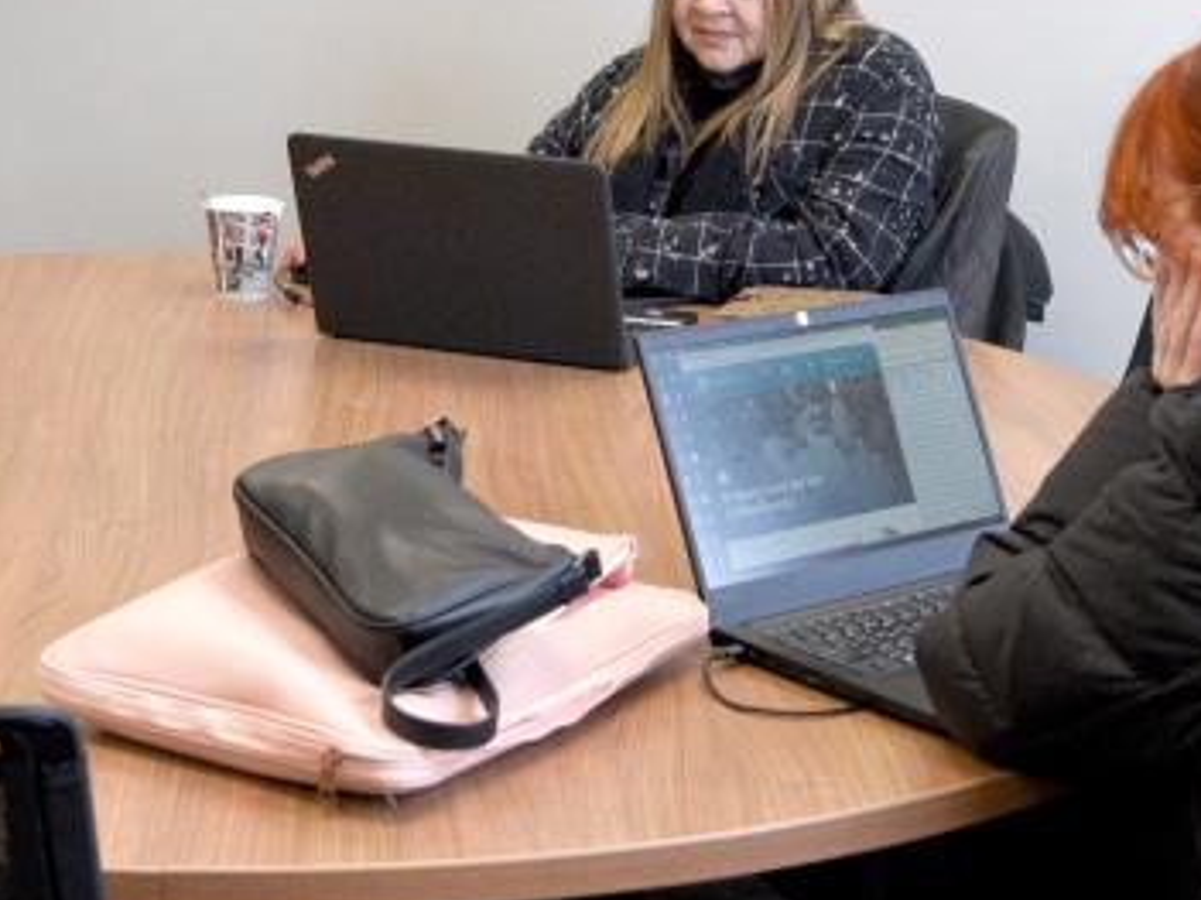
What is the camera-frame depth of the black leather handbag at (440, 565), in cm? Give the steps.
Edge pixels: (233, 483), (500, 729)
True span across the line of sight: about 23.8 cm
Span in pixels = sqrt((500 - 233)^2 + (729 - 483)^2) = 363 px
Focal length: about 3230 px
Distance from the camera = focal length * true span / span in pixels = 3230 * 23.8 / 363 = 211.8 cm
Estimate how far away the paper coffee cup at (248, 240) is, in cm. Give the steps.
Edge pixels: (243, 193), (243, 302)
True span across the line of sight: about 11.6 cm
Span in pixels = 302 - 193 = 109 px
Distance from the camera = focal length * true span / span in pixels = 3230 * 11.6 / 109 = 343.7 cm
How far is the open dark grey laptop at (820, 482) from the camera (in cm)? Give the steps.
Edge pixels: (814, 307), (921, 728)
True span across the line of sight: about 33.0 cm
Span in pixels = sqrt((921 - 814)^2 + (728 - 307)^2) = 434 px
Distance from the camera = focal length * true span / span in pixels = 3230 * 33.0 / 434 = 245.6 cm
